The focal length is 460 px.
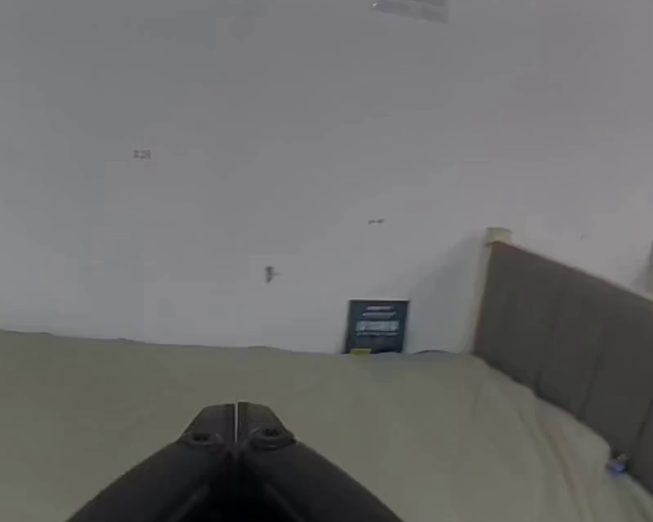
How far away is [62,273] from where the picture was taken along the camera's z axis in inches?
41.78

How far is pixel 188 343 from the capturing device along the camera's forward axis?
3.875ft

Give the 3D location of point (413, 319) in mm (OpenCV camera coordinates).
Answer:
(252, 169, 1322)

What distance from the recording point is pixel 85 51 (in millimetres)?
954

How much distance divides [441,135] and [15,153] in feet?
3.724

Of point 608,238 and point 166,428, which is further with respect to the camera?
point 608,238

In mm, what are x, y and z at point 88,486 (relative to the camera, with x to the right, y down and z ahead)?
(-320, 333, 554)

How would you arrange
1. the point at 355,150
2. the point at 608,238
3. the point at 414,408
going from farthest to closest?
the point at 608,238 > the point at 355,150 > the point at 414,408

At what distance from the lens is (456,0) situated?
1146 mm

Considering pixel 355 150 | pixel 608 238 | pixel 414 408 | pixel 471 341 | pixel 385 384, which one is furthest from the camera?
pixel 608 238

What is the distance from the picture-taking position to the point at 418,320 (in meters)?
1.326

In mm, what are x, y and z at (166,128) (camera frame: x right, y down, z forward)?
(-386, -323, 1050)

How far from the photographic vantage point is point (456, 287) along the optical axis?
1.333 m

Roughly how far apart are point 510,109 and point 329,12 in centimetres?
59.0

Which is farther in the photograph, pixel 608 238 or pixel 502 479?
pixel 608 238

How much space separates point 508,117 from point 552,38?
0.316m

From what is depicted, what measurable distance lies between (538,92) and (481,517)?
3.814 feet

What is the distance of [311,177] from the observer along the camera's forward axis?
1.164 meters

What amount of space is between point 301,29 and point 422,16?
344 mm

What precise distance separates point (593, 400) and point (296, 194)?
2.716ft

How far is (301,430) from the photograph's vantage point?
31.92 inches

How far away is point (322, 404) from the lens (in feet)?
2.991

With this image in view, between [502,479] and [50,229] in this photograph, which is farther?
[50,229]
